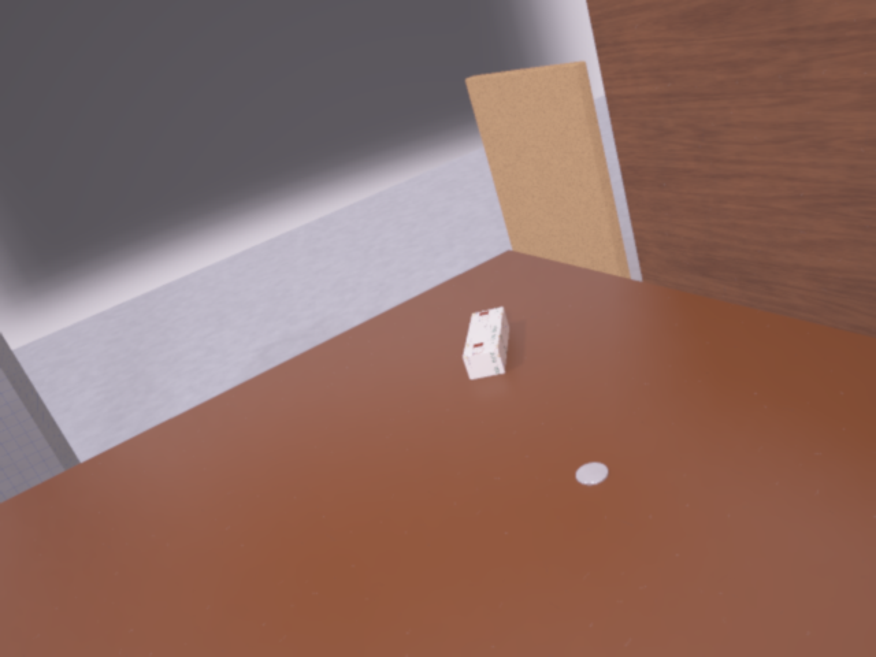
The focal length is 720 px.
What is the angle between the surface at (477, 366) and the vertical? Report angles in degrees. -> 0
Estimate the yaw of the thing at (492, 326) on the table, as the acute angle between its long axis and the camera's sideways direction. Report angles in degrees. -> 82
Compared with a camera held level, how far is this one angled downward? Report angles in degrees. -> 23
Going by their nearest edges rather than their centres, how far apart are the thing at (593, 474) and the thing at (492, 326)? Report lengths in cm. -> 19.0
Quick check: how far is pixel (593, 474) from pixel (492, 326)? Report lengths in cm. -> 26.3
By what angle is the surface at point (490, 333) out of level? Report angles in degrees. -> 0
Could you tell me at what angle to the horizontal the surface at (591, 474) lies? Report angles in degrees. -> 1
